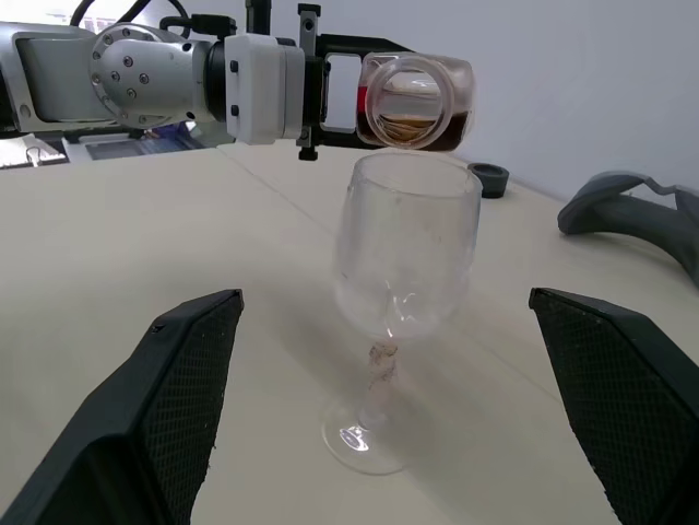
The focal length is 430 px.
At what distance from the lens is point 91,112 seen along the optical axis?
243mm

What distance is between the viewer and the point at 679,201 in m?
0.51

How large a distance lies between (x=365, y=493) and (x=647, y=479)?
0.718 feet

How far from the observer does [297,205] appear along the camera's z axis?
58.3 cm

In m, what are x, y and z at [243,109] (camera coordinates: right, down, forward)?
(-0.054, -0.080, 0.223)

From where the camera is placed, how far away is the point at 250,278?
0.42 metres

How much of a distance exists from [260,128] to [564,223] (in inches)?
18.87

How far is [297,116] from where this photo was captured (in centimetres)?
22.9

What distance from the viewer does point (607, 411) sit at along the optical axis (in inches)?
2.91

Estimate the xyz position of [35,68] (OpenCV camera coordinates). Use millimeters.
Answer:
(-166, -104, 225)

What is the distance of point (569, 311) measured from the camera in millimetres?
89

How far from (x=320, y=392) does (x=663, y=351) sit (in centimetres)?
26.7

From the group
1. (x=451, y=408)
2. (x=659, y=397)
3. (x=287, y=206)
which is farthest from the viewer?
(x=287, y=206)

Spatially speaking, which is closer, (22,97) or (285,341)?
(22,97)

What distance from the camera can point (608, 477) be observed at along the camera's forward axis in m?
0.07

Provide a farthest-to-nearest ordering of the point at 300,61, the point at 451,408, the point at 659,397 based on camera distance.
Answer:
the point at 451,408
the point at 300,61
the point at 659,397

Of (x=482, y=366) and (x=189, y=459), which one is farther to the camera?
(x=482, y=366)

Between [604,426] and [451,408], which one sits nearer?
[604,426]

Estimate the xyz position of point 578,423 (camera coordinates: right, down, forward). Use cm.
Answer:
(4.6, 3.1, 8.4)

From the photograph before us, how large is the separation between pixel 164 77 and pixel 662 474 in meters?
0.27

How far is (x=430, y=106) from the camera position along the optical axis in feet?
0.65

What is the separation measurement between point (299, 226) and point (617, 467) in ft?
1.57

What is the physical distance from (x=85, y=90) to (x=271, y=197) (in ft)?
1.21
